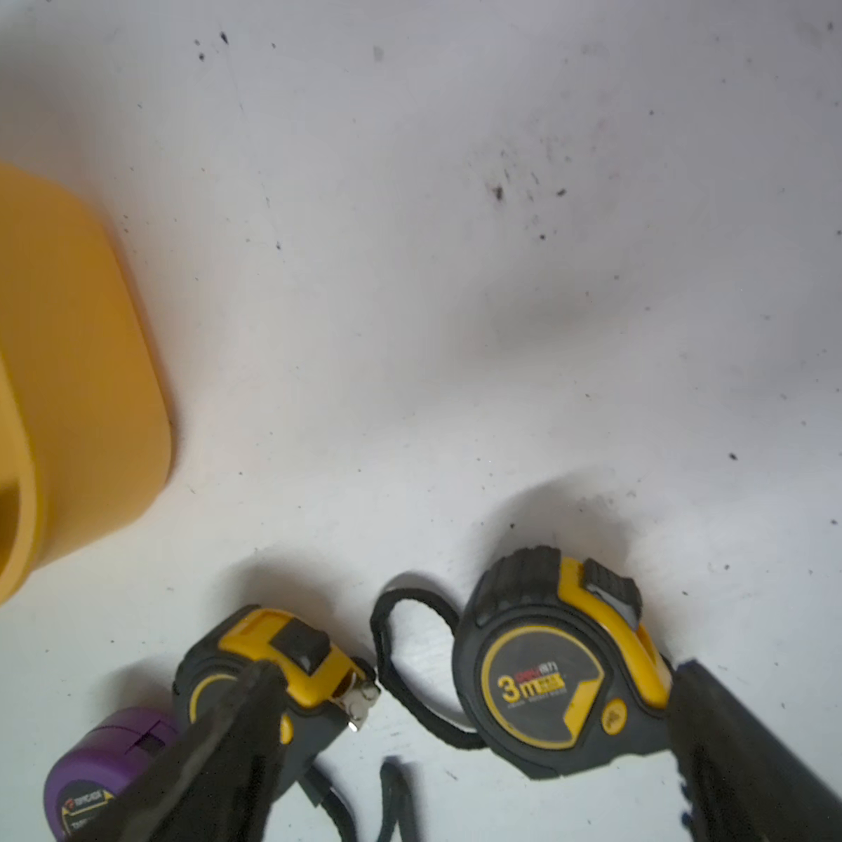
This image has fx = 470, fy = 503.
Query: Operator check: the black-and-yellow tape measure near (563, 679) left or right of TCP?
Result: right
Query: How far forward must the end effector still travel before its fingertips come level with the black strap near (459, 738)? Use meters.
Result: 0.052 meters
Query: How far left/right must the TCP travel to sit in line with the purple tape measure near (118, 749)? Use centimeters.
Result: left by 14.9 centimeters
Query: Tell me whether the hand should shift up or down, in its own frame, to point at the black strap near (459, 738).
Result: down
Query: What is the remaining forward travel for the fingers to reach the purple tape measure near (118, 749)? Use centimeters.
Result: 5.7 centimeters
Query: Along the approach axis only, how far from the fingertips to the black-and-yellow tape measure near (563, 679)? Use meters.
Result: 0.031 meters
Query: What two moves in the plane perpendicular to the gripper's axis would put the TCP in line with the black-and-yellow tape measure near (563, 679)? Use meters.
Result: right by 0.028 meters / down by 0.040 meters
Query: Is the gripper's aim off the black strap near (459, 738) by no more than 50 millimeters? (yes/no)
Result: no
